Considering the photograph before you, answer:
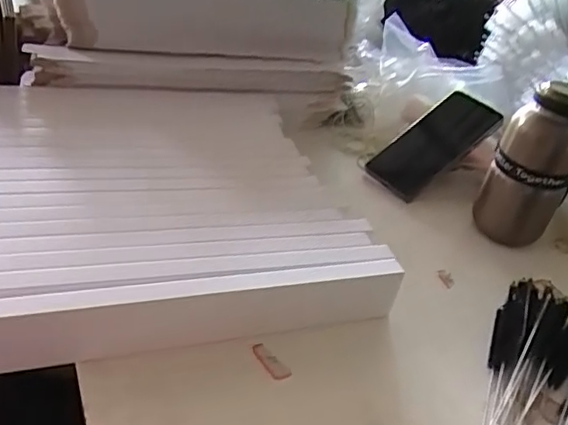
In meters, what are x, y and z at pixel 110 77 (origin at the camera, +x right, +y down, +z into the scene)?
(-0.187, -0.146, 0.607)

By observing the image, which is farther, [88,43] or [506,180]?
[88,43]

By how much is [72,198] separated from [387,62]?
1.517ft

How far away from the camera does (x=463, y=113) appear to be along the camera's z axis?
0.659 meters

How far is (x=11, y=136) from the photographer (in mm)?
522

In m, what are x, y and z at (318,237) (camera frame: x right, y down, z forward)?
(0.029, 0.021, 0.465)

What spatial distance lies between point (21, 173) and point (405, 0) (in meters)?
0.705

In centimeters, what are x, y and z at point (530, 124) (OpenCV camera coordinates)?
(23.1, -8.3, 52.8)

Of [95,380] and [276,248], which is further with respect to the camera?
[276,248]

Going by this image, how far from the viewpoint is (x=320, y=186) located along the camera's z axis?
0.537 m

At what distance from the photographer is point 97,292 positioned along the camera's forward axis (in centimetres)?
37.9

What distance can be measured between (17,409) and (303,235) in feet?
1.614

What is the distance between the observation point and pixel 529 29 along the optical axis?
696mm

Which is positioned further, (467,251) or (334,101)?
(334,101)

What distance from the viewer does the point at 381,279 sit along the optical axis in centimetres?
44.4

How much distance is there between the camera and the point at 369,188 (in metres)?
0.650

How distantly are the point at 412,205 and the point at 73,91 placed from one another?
394 mm

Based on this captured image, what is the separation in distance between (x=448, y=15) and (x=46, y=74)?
627 mm

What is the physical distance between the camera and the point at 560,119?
516mm

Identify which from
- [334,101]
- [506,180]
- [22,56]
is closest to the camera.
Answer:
[506,180]

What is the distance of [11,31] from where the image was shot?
62.0 centimetres

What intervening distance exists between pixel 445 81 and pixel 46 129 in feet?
1.538

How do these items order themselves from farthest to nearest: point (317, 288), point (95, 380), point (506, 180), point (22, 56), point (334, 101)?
point (334, 101), point (22, 56), point (506, 180), point (317, 288), point (95, 380)
